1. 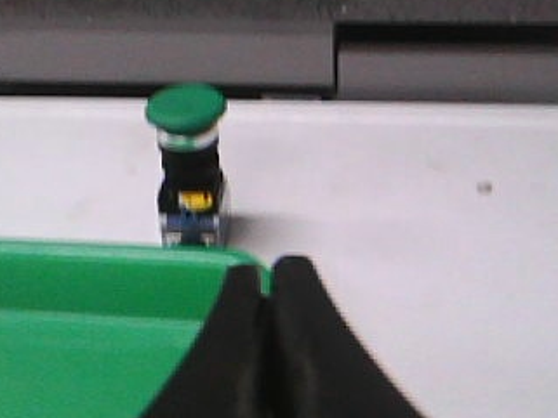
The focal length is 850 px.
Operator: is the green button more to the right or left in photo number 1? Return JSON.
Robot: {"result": "left"}
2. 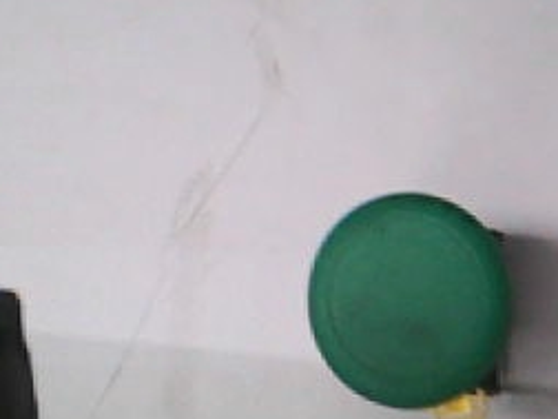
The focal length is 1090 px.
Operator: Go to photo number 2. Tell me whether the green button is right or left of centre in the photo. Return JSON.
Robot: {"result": "right"}
